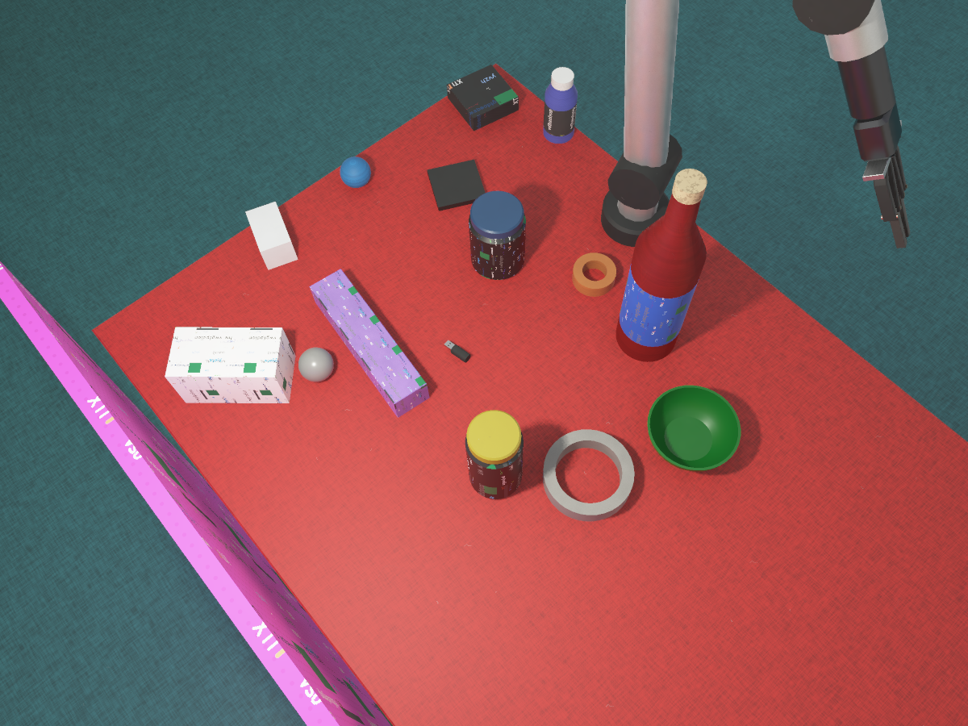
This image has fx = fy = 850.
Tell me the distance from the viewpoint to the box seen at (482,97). 123.4 cm
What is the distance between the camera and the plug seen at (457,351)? 106.1 cm
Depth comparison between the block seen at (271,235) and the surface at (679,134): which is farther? the surface at (679,134)
